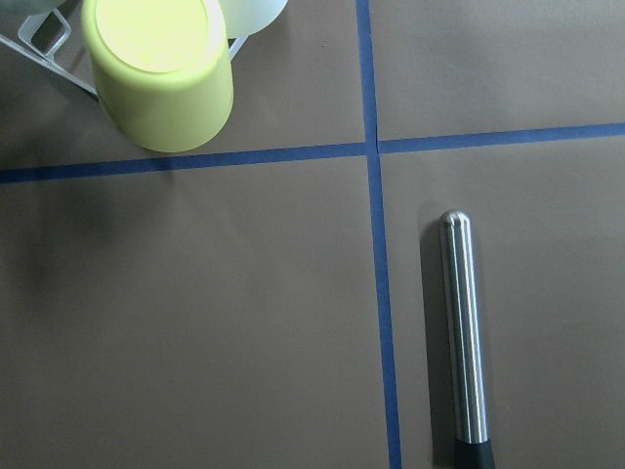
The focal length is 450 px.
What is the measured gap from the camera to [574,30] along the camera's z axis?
1.136ft

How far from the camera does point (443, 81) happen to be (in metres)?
0.345

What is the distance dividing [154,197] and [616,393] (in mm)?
395

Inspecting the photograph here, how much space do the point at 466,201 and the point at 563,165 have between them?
0.081 m

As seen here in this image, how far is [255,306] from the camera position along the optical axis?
350 millimetres

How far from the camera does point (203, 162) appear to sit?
344 mm

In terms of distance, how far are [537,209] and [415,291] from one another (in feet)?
0.375

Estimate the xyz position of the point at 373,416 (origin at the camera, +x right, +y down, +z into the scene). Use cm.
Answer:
(4.7, 14.1, 35.6)

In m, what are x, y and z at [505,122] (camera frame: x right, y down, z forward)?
(0.148, -0.088, 0.348)

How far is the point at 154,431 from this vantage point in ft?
1.154

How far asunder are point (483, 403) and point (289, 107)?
0.266m

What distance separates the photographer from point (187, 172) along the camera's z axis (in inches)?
13.51

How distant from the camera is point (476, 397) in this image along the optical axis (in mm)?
338

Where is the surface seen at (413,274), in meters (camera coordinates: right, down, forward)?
(0.078, 0.029, 0.352)

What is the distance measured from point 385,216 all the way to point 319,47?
137mm

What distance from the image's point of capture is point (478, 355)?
33.9cm

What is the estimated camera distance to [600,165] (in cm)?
35.2

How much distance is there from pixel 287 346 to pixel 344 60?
0.222 m
